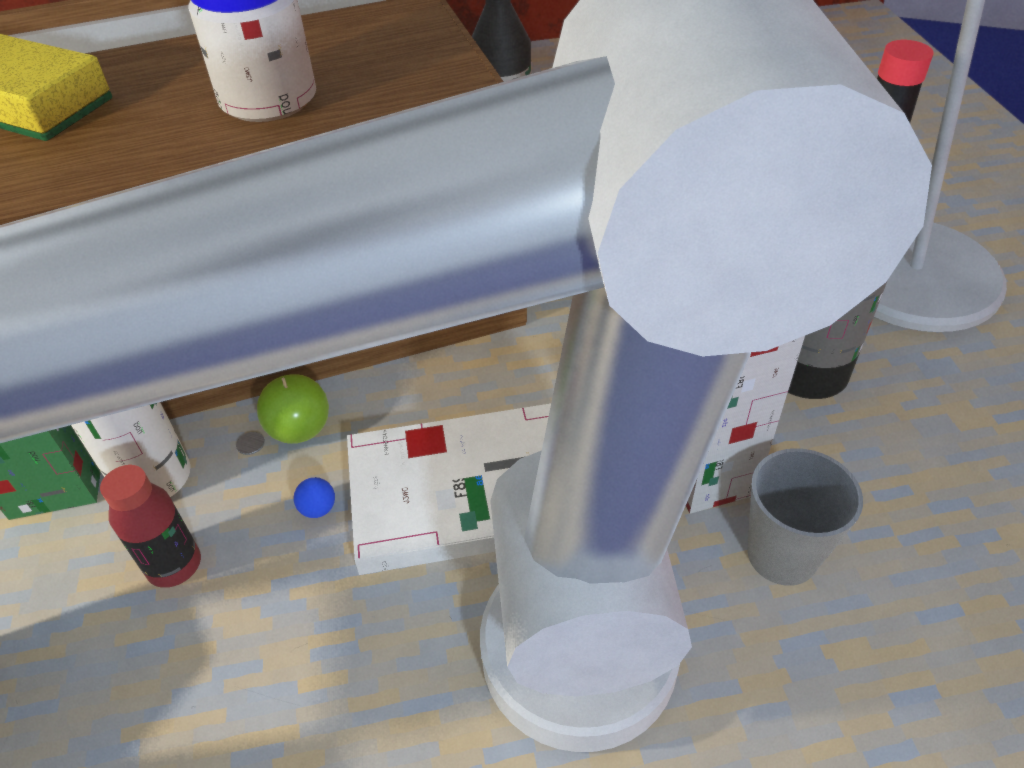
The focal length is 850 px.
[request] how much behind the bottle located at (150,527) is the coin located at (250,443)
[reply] 0.142 m, approximately.
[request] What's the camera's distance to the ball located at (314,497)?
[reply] Its depth is about 0.661 m.
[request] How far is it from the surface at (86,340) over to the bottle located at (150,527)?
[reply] Straight line: 0.342 m.
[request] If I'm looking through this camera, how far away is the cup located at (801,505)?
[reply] Somewhere near 0.639 m.
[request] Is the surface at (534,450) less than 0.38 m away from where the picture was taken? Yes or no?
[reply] No
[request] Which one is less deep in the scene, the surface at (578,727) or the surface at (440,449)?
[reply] The surface at (578,727), it seems.
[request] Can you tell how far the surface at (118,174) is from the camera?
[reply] Maybe 0.617 m.
